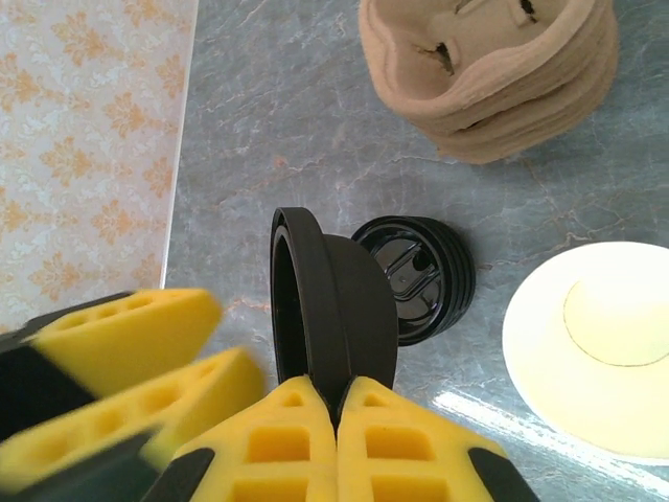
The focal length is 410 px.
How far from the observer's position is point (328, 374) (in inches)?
3.44

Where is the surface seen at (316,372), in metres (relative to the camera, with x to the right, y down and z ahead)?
(-0.005, 0.027, 0.087)

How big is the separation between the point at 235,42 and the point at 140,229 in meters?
0.289

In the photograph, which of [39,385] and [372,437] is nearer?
[372,437]

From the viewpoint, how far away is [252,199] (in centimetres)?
43.9

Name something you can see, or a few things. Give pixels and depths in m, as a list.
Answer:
- lid (335, 303): 0.094 m

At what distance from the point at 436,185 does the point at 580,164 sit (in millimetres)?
99

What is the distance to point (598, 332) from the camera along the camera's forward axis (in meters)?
0.255

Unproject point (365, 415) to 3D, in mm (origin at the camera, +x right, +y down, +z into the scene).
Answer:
(5, 30, 73)

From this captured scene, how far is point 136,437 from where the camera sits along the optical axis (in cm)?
9.1

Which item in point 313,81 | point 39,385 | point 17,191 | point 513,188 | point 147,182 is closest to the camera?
point 39,385

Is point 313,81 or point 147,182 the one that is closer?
point 313,81

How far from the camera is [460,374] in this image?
30.9 cm

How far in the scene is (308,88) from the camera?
1.298ft

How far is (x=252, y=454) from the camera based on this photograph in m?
0.067

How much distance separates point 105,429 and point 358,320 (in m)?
0.068

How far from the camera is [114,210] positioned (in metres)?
0.541

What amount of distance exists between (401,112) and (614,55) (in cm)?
10.6
